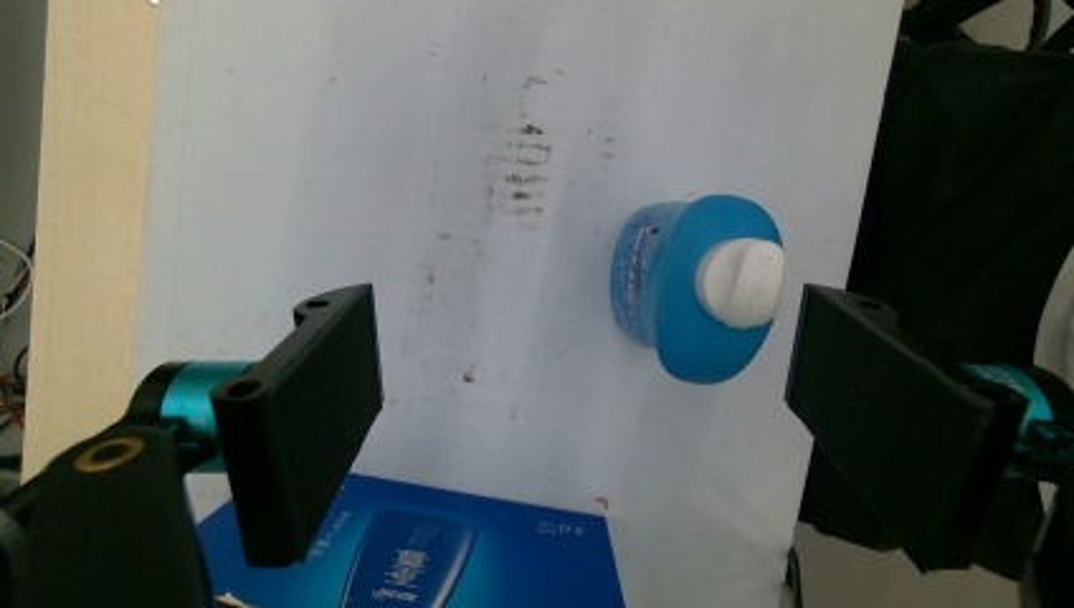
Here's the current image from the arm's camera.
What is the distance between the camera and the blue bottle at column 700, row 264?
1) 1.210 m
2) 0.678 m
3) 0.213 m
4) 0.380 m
3
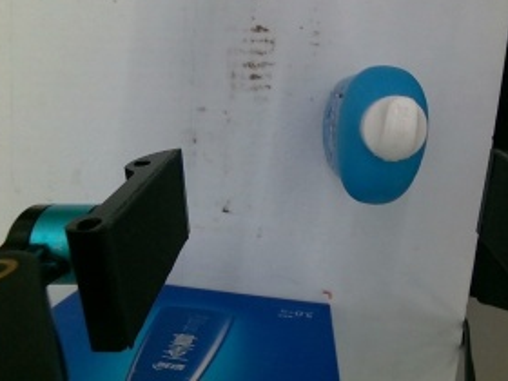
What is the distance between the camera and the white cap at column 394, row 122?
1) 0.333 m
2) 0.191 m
2
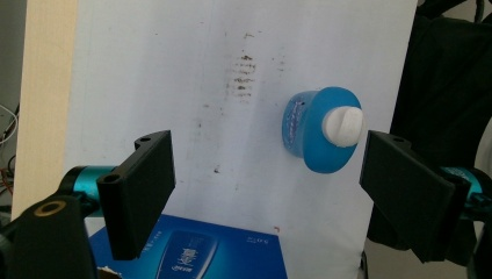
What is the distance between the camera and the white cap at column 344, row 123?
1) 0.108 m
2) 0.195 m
2
